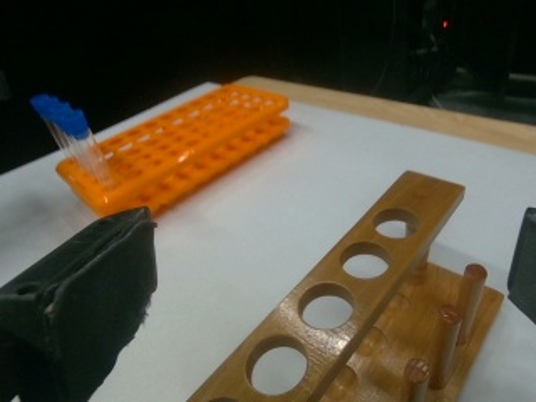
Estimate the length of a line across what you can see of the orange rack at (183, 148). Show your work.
Actual size ≈ 24.0 cm
Edges: (82, 200), (288, 101)
Apparent size = √((288 − 82)² + (200 − 101)²) = 229 px
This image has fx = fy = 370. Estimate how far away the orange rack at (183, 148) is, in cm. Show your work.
Depth = focal length × actual size / apparent size = 370 × 24.0 / 229 = 38.8 cm
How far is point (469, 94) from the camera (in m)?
1.900
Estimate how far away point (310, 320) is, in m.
0.244
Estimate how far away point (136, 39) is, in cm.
108.7
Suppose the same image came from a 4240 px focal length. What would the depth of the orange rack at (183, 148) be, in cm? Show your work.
Depth = focal length × actual size / apparent size = 4240 × 24.0 / 229 = 444.4 cm
